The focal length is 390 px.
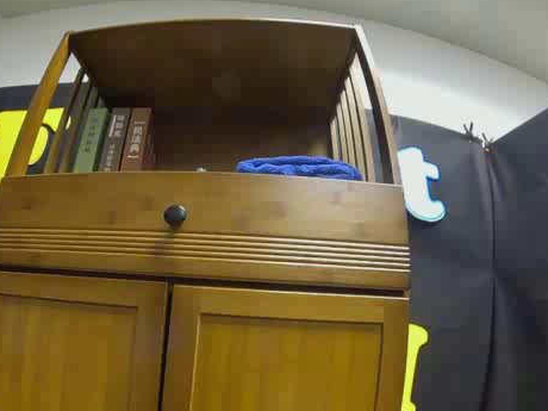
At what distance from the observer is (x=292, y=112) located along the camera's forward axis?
0.941 meters

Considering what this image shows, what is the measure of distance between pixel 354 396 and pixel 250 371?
0.121m

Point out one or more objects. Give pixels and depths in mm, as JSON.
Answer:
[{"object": "wooden shoe cabinet", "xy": [193, 246], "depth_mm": 415}, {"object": "blue cloth", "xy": [300, 168], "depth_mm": 561}]

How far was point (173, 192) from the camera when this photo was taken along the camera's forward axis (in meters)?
0.444

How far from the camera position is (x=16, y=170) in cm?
46.7

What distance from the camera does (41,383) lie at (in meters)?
0.329

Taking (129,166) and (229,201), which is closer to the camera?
(229,201)

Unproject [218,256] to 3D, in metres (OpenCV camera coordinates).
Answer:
(-0.061, 0.064, 0.413)

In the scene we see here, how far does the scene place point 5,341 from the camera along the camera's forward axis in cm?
34.3

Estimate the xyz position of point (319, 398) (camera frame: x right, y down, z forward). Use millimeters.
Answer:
(59, 229, 360)

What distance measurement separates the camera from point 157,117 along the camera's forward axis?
0.940 m

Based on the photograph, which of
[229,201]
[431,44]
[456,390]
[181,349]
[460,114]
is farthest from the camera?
[431,44]

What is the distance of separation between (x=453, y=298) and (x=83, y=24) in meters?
2.168

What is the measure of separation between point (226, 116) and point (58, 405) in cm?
82.4

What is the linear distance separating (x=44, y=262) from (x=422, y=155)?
1.173 meters

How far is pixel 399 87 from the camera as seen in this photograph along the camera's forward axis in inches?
60.41

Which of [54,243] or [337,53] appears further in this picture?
[337,53]

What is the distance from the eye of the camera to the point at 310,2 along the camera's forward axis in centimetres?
192.5
